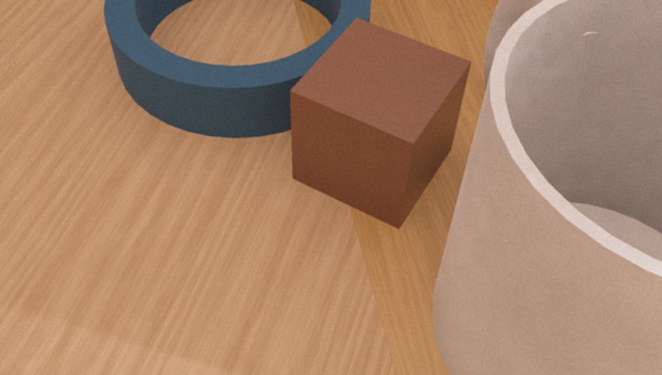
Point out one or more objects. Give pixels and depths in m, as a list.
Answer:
- cube (375, 119): 0.205 m

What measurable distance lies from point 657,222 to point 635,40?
6.9cm

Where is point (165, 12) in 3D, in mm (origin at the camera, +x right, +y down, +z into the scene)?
(-68, -72, 294)

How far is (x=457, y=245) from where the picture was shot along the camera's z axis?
6.94 inches

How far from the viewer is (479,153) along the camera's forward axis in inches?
6.02

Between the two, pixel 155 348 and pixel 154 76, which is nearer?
pixel 155 348

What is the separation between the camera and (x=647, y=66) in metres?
0.19

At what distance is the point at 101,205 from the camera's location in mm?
234

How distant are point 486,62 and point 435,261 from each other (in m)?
0.06

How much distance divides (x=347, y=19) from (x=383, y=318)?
111 millimetres

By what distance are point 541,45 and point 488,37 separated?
0.05 m

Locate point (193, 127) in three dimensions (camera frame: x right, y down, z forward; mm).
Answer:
(-48, -21, 253)

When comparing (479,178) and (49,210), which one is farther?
(49,210)

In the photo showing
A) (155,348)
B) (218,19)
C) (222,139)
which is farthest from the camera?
(218,19)

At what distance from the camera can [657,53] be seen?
18.5cm

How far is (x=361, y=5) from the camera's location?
0.27 meters

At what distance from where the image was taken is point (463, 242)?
0.17m

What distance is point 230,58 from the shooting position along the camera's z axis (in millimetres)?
281
